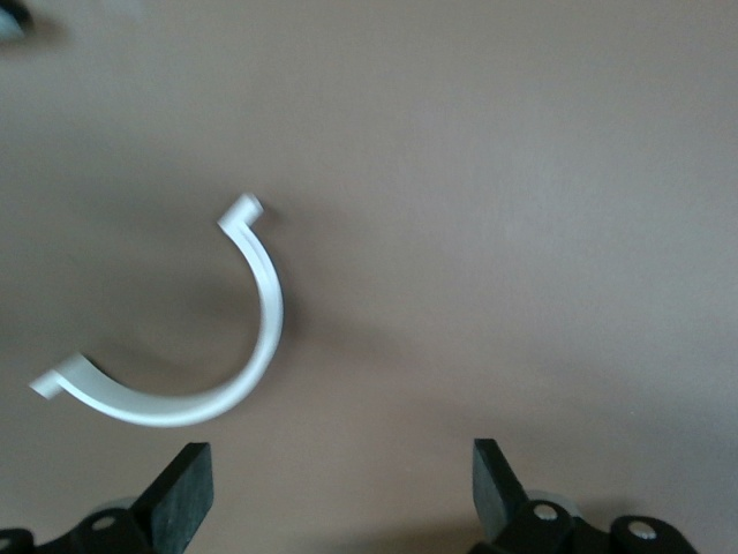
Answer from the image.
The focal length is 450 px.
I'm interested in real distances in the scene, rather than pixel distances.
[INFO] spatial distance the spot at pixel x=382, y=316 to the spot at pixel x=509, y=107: 16.1 centimeters.
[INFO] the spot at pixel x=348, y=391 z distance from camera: 32.5 centimeters.
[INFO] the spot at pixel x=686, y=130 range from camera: 29.4 centimeters.
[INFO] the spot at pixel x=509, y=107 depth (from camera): 28.8 centimeters.
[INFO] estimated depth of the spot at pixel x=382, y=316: 31.4 centimeters.
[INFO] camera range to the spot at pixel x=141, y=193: 29.1 centimeters.
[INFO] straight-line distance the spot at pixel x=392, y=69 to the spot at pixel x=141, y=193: 18.1 centimeters.
